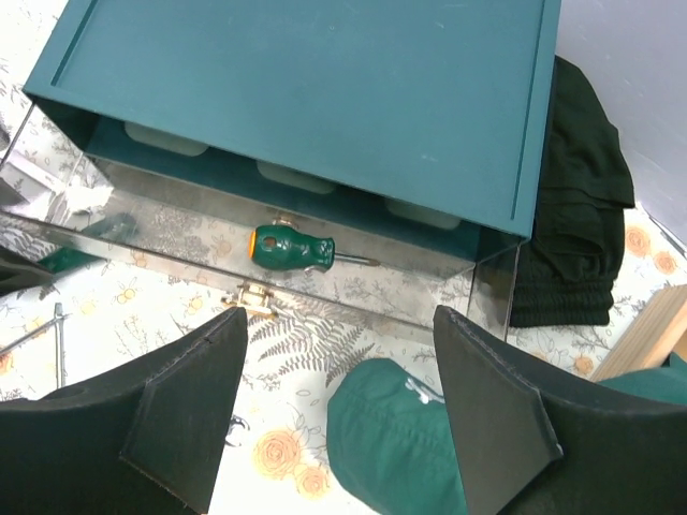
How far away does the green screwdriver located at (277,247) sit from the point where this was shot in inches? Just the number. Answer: 11.5
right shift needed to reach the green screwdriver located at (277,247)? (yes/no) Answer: no
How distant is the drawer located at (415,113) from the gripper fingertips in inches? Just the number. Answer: 7.5
